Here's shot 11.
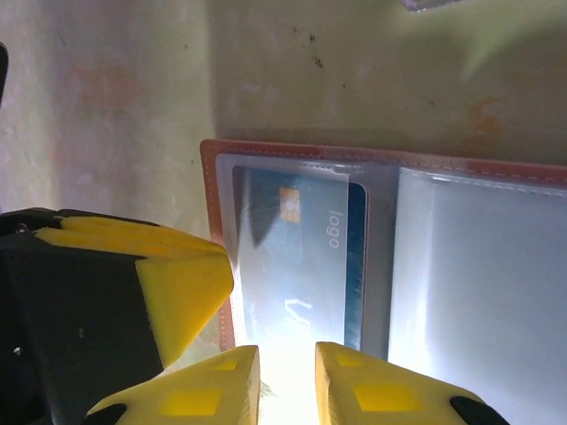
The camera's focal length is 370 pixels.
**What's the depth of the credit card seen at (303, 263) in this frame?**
0.119 m

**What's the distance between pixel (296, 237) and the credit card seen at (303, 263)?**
0.009 m

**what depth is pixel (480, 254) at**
0.083 m

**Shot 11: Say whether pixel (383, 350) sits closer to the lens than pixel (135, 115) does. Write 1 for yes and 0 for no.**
1

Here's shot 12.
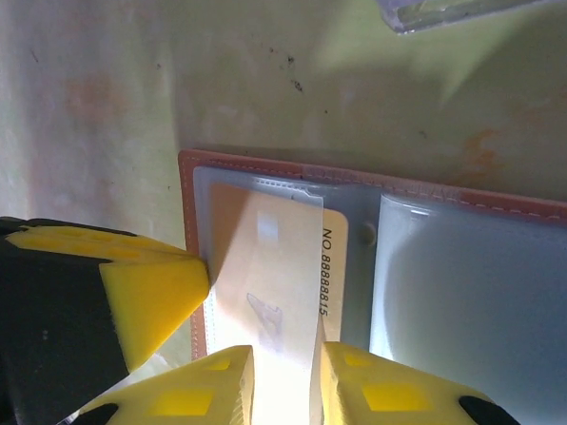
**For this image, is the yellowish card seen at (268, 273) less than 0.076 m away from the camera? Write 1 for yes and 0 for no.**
0

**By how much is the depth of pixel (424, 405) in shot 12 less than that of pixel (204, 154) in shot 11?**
0.096 m

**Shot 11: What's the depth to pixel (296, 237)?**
0.118 m

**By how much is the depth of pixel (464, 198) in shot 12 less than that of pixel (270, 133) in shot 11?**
0.052 m

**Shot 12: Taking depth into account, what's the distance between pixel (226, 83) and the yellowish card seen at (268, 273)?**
0.062 m

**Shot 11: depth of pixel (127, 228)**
0.144 m

